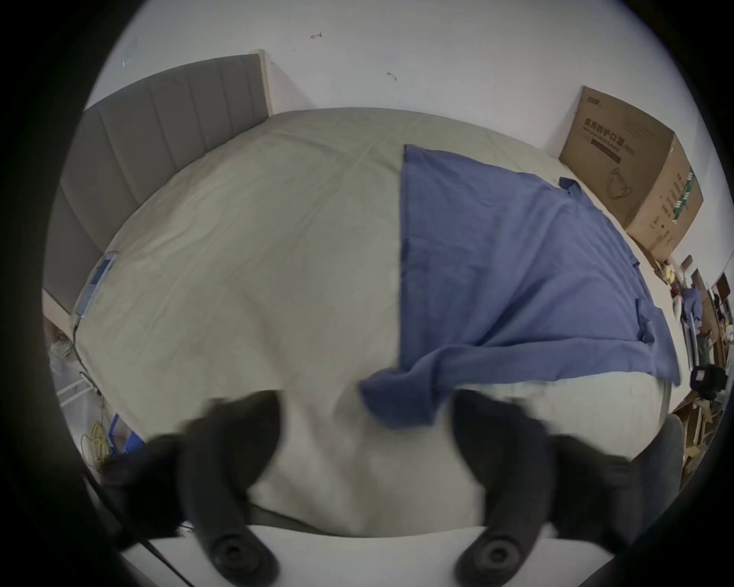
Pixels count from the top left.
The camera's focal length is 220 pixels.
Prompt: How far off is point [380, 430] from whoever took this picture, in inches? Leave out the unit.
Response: 5.0

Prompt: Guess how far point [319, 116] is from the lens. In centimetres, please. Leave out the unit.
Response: 61.7

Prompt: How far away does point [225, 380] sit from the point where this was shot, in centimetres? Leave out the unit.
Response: 14.0

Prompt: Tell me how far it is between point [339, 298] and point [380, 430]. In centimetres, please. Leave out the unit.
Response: 11.0

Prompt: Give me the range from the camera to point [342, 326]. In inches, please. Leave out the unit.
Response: 6.7

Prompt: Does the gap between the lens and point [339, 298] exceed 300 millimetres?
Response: No.

